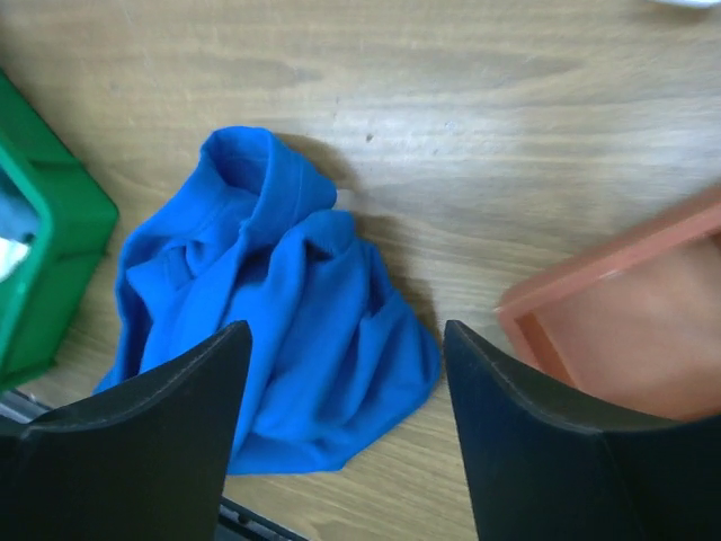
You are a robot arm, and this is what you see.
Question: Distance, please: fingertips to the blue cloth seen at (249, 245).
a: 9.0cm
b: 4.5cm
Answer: a

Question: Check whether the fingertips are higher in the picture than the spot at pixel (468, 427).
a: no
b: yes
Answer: b

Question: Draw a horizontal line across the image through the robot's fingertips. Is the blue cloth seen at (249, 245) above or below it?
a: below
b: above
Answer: b

